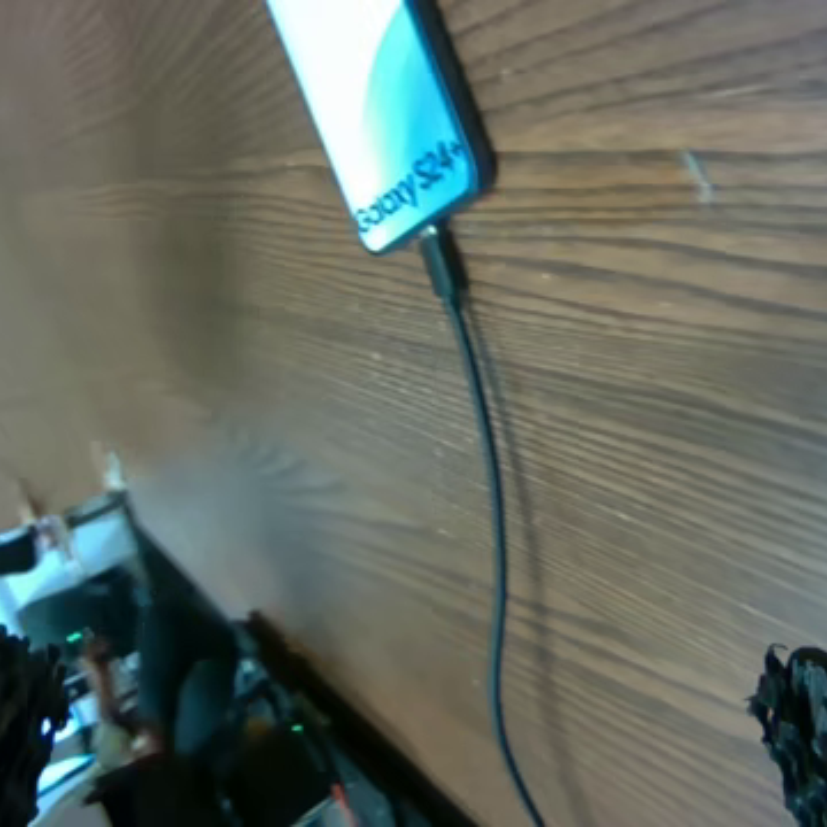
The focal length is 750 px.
Query: so is the phone seen at (368, 47) left of the tool tip or what
Result: Yes.
Query: The phone seen at (368, 47): how far in front of the fingers, along the direction the hand points?
Result: 0.184 m.
Query: My hand camera: how far up or down to the phone seen at (368, 47) from my aim?
Result: Up: 0.078 m.
